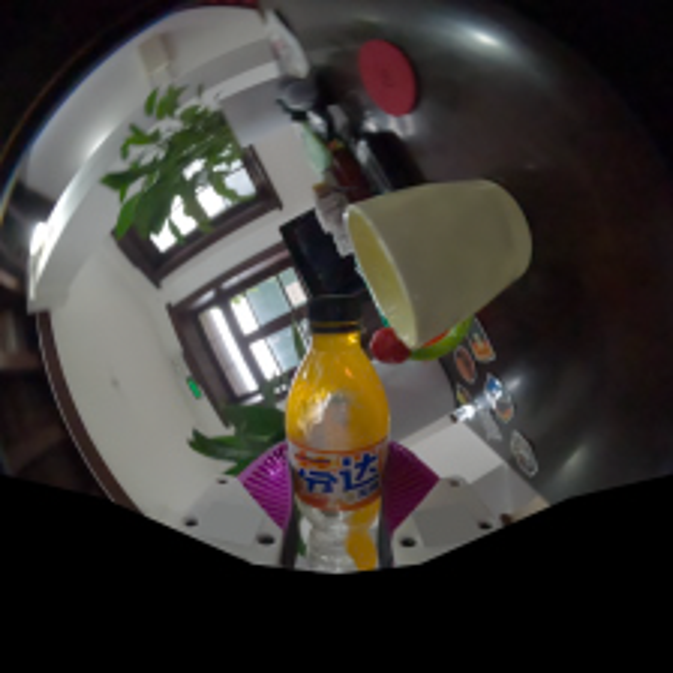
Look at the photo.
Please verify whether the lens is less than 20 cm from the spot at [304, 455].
Yes.

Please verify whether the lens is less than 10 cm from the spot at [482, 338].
No.

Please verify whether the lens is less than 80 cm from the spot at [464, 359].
Yes.

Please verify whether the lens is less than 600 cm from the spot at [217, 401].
Yes.

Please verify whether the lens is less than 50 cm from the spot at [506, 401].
Yes.

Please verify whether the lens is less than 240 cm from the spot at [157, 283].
No.

